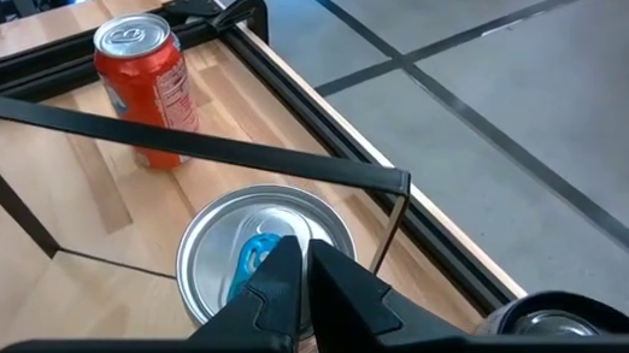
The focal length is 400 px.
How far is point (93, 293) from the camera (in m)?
0.249
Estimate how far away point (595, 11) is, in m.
2.053
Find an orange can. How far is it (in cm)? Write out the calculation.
Pixel: (140, 66)
Endpoints: (104, 86), (185, 67)
Apparent span = √((185 − 104)² + (86 − 67)²) = 83 px
True span ≈ 6.0 cm
Depth = focal length × true span / apparent span = 400 × 6.0 / 83 = 28.9 cm
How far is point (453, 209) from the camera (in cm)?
134.3
